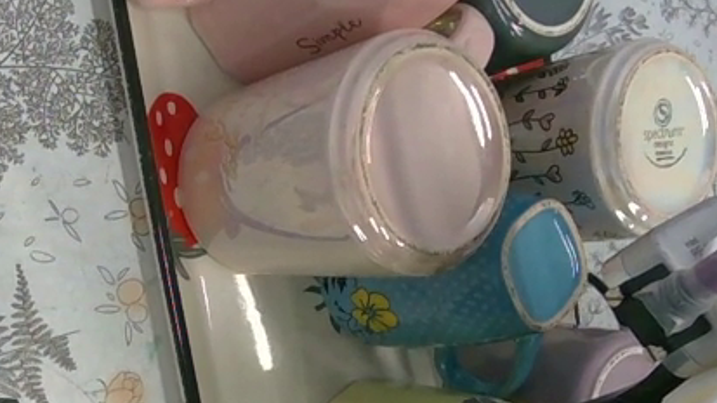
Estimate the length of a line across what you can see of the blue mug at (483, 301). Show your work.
Actual size ≈ 9.5 cm
Endpoints: (388, 345), (584, 257)
Apparent size = sqrt((584 - 388)^2 + (345 - 257)^2) = 215 px
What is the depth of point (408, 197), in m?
0.249
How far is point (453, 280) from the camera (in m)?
0.308
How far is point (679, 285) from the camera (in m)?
0.193
